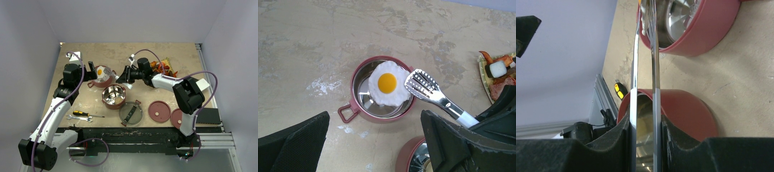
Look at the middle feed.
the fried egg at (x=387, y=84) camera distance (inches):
11.5
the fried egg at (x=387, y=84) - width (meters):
0.070
